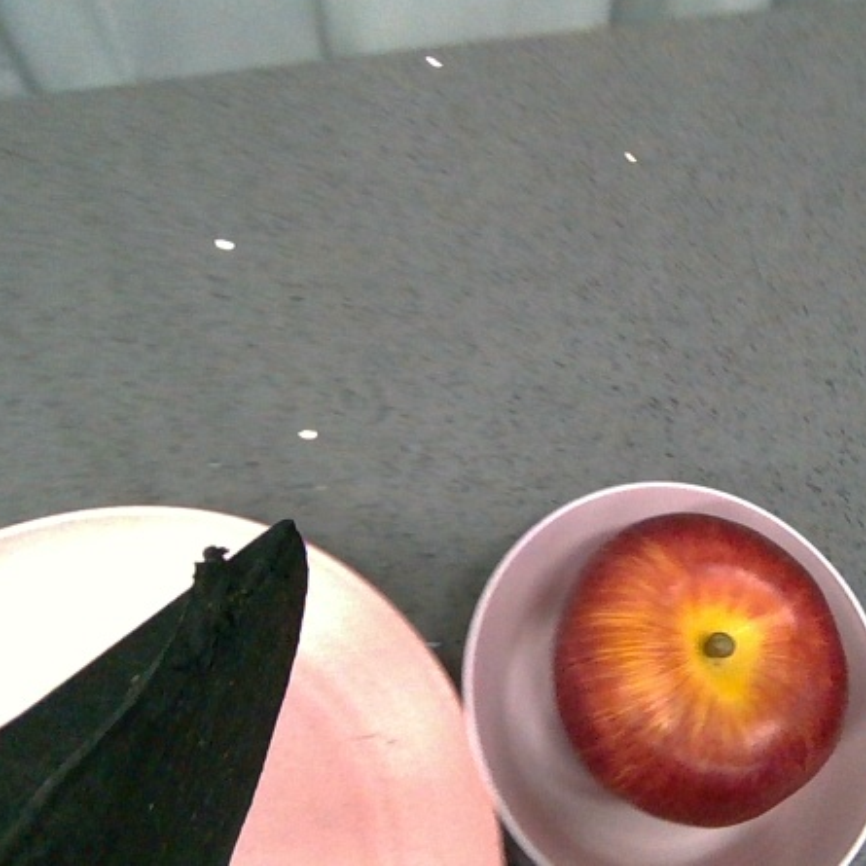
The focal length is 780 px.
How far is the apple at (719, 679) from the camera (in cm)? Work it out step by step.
True size: about 7.6 cm
Endpoints: (566, 603), (838, 739)
Size in pixels = sqrt((838 - 566)^2 + (739 - 603)^2) = 304 px
Depth = focal length * true size / size in pixels = 780 * 7.6 / 304 = 19.5 cm
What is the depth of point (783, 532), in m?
0.24
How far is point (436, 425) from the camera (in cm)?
30.5
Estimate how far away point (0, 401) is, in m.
0.29
